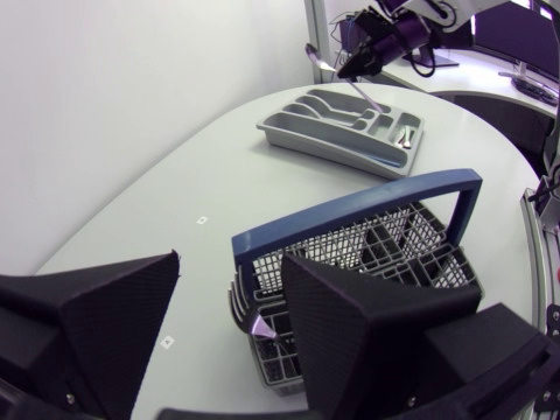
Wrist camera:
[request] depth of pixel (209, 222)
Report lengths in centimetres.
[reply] 47
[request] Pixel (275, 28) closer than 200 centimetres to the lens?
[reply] yes
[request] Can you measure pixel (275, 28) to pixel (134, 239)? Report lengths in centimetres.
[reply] 101
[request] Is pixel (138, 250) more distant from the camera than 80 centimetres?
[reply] no
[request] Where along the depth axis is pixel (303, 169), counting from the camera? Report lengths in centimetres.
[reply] 55
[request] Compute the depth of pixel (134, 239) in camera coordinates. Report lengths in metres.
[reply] 0.45
